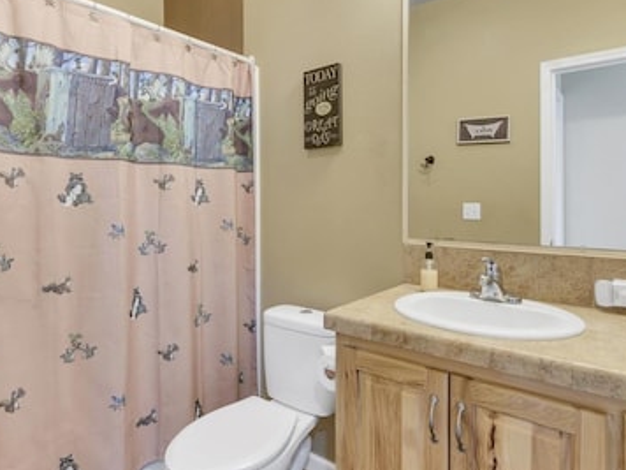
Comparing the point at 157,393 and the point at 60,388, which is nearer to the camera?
the point at 60,388

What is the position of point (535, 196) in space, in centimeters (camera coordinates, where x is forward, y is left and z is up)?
(132, -70, 13)

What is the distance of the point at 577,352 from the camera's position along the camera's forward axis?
0.90 metres

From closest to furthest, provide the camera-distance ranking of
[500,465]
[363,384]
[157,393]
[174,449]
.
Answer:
[500,465]
[363,384]
[174,449]
[157,393]

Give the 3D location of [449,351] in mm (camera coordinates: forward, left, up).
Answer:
(991, -305, -248)

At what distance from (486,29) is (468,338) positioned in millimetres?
1012

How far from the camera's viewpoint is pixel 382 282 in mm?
1684

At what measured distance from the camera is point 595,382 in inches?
32.5

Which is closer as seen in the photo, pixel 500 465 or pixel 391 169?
pixel 500 465

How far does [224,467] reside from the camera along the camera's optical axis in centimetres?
134

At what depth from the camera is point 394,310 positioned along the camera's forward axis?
1224mm

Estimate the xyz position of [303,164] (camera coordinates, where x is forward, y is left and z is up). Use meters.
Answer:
(1.90, 0.04, 0.33)

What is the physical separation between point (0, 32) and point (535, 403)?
1.72 metres

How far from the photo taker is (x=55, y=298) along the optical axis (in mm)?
1434

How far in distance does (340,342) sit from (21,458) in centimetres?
107

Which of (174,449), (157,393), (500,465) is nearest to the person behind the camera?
(500,465)

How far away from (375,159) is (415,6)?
0.58 m

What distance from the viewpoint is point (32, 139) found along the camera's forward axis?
133 cm

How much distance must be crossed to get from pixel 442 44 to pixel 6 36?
55.8 inches

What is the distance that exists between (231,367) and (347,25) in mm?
1585

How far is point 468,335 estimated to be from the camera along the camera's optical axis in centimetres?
101

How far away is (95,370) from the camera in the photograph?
1.56 metres

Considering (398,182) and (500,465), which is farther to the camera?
(398,182)
